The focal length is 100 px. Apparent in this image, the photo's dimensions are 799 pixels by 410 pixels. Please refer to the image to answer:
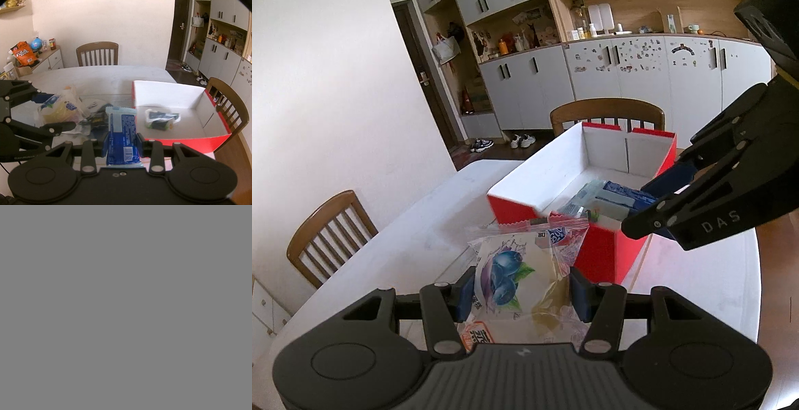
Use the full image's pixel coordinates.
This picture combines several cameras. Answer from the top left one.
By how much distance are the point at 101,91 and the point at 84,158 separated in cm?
37.7

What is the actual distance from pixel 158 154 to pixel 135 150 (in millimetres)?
49

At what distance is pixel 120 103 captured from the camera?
379 mm

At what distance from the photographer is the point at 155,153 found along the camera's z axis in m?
0.07

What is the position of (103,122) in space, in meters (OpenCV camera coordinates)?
(-0.061, 0.045, 0.294)

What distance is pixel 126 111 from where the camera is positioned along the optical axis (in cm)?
15.1

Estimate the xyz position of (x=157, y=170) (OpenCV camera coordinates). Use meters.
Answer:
(0.022, 0.041, 0.053)

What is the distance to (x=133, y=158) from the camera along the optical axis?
108mm

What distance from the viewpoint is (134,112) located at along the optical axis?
153 millimetres

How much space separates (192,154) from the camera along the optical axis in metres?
0.06

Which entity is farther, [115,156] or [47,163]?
[115,156]

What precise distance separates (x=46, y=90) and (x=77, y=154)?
52.1cm

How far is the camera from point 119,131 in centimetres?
13.0

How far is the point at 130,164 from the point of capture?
0.337 feet

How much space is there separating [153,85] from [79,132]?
27.0 centimetres

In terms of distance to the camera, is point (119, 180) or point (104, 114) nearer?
point (119, 180)
